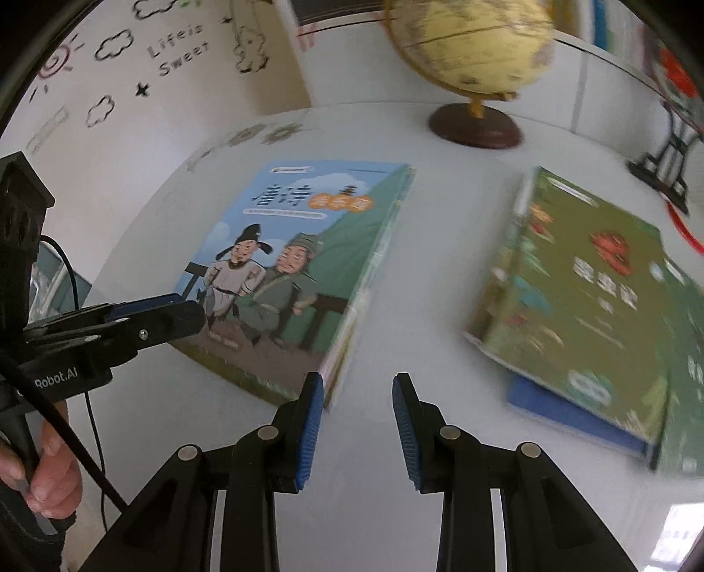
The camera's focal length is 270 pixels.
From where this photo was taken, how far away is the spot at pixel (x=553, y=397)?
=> 13.0 centimeters
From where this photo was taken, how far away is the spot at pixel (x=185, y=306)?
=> 11.7 centimeters
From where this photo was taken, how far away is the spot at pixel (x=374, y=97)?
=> 38.3 centimeters
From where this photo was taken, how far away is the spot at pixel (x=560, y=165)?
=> 23.7 centimeters
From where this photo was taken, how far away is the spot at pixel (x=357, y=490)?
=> 14.1 centimeters
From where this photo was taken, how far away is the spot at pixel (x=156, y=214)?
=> 37.3 centimeters
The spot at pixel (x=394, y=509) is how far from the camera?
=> 13.1 centimeters
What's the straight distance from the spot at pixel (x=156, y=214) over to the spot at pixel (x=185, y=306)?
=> 41.6 centimeters
